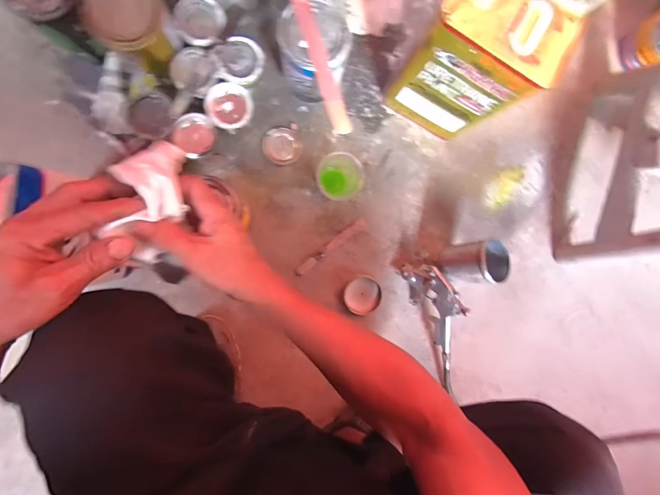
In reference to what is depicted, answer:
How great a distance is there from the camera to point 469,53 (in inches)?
15.29

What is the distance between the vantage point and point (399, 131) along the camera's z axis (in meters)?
0.617

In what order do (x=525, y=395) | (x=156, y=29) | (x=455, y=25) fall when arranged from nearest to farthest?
(x=455, y=25), (x=156, y=29), (x=525, y=395)

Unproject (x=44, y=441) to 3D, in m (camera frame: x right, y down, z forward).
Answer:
(-0.229, 0.155, 0.248)

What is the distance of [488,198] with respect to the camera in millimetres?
650

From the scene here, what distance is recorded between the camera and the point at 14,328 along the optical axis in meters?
0.221

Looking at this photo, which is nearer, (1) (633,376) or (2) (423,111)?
(2) (423,111)

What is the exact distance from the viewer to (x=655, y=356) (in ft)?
2.315

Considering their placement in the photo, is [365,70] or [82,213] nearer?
[82,213]

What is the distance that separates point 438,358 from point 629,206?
17.53 inches

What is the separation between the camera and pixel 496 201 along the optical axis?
25.66 inches

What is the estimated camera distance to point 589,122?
0.711 meters

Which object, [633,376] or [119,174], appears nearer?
[119,174]

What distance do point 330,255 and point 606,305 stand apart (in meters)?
0.618

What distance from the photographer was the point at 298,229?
60.1 cm

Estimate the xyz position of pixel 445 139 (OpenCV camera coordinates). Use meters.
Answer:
(0.231, -0.217, 0.619)

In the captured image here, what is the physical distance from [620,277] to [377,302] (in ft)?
1.755

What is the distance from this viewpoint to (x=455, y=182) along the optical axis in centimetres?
63.8

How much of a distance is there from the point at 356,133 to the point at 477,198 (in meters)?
0.286

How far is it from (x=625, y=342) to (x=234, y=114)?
94.5cm

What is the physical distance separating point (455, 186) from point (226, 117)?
459 mm

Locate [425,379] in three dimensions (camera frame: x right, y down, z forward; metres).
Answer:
(0.093, 0.129, 0.300)

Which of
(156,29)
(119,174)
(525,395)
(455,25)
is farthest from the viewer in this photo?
(525,395)
